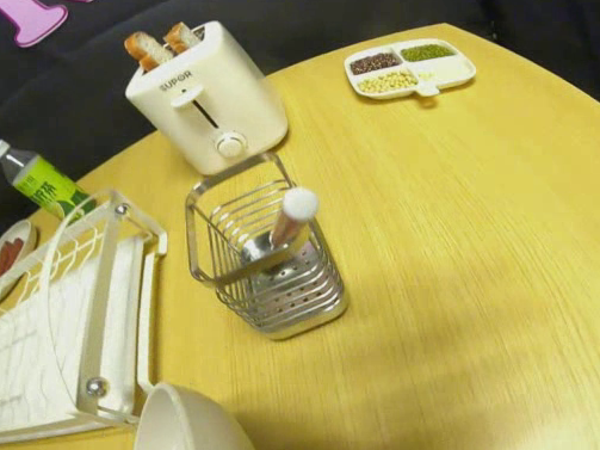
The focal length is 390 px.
Check whether the wooden table located at (532, 324) lies at a greater depth than the spoon located at (292, 215). (Y/N)
Y.
At what distance from the camera does the toaster located at (208, 97) appear, in centimetres? Leave out the unit.
36.0
Give me the depth of point (452, 326). In centimetres, please. Leave out the unit.
21.4
Point (84, 119) — depth, in centimetres? Leave out the unit.
66.5
Find the distance between point (452, 103) and the camera. In centimetres, please. Leave out the unit.
37.1
I need to know which of point (379, 227) and point (113, 134) is farther from the camera.
point (113, 134)
Need depth of point (110, 128) from the camera. In centimetres, please. Leave out the unit.
69.8
Tell me the distance from the viewpoint to point (18, 121). In centimetres, please. Leave out the unit.
60.9
